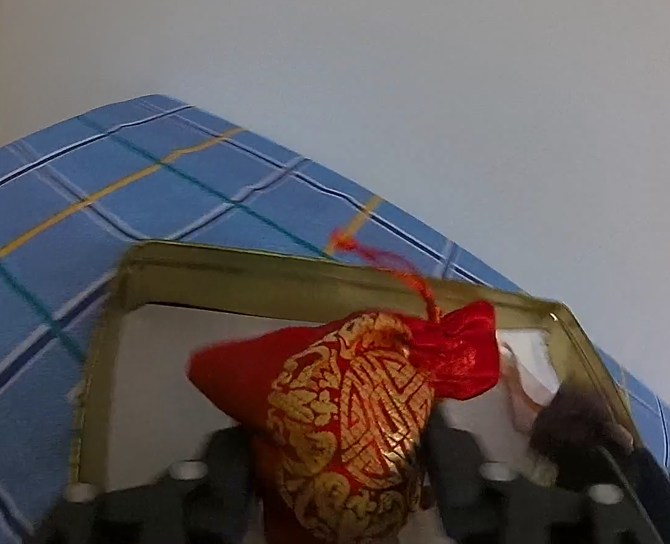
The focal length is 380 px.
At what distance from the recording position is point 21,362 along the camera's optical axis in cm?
12.4

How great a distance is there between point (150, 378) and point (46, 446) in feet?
0.19

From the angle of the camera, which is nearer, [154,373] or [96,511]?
[96,511]

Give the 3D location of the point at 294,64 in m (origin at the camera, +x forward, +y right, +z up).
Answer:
(0.320, -0.039, 0.199)

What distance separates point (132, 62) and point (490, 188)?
447mm

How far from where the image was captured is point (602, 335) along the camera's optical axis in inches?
12.48

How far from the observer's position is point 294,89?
33.3cm

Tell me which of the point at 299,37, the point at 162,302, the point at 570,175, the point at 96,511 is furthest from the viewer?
the point at 299,37

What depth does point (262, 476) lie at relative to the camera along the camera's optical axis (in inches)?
3.26

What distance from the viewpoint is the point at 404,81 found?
0.29m

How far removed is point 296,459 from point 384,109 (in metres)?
0.30

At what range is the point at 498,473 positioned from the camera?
71 millimetres

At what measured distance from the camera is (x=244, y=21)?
0.31m

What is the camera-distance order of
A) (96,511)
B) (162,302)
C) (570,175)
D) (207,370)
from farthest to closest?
(570,175)
(162,302)
(207,370)
(96,511)

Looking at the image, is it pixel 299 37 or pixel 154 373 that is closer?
pixel 154 373

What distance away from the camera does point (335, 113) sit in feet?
1.09

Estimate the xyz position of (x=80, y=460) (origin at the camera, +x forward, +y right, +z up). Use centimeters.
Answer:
(8.0, -7.4, -5.2)

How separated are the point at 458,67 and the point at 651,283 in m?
0.27

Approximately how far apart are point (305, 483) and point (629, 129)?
33.7cm

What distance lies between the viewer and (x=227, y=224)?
9.68 inches

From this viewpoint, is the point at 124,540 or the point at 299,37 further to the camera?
the point at 299,37

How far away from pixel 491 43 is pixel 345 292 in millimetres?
237

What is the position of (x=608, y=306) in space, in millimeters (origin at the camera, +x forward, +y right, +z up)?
(302, 271, -29)
